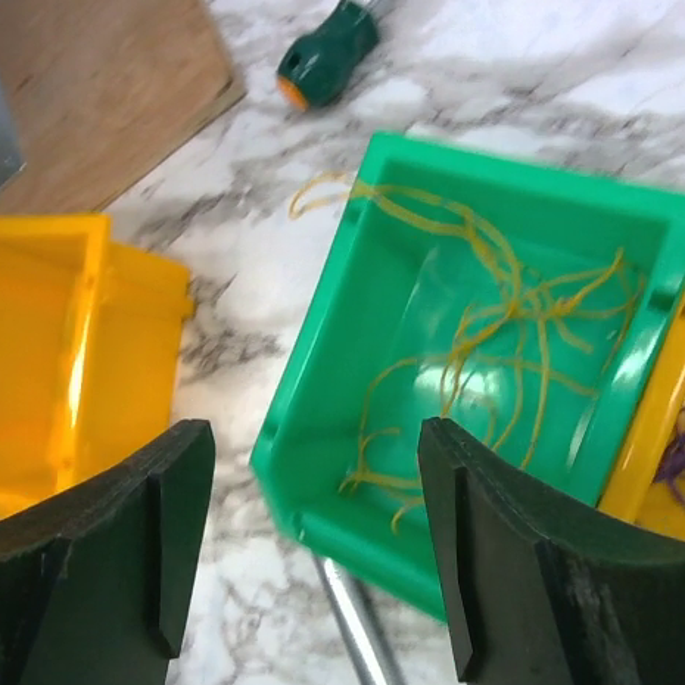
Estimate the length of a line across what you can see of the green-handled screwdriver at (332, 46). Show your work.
Physical size ≈ 2.9 cm
Edges: (311, 31), (358, 64)
Apparent size = √((358 - 311)² + (64 - 31)²) = 57 px
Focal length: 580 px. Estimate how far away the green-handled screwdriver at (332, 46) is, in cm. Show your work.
Depth = focal length · physical size / apparent size = 580 · 2.9 / 57 = 29.5 cm
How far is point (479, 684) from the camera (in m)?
0.09
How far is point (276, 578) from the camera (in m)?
0.31
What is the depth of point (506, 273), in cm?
26.5
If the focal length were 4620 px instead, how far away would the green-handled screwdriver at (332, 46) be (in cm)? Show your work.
Depth = focal length · physical size / apparent size = 4620 · 2.9 / 57 = 235.1 cm
